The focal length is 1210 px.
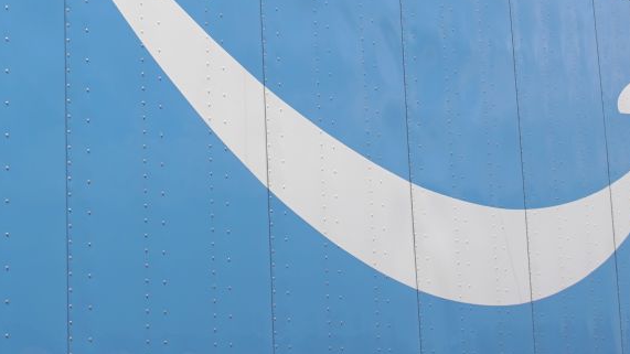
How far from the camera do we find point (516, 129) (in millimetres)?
6557

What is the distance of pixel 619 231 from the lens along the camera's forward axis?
24.2 feet

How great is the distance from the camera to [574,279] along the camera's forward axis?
6.84 metres

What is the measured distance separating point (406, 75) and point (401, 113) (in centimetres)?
21

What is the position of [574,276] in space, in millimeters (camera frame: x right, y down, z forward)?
(1485, 568, 6850)

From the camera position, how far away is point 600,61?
754cm

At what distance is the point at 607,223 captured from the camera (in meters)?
7.26

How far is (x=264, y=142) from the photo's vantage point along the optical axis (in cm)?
488

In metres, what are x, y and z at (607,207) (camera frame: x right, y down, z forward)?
(1.78, 0.19, 7.29)

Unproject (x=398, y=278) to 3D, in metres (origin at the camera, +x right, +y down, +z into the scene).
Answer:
(0.39, 0.47, 5.52)

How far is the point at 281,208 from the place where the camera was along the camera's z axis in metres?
4.93

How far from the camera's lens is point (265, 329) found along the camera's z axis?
4765mm

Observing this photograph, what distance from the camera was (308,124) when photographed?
16.9 feet
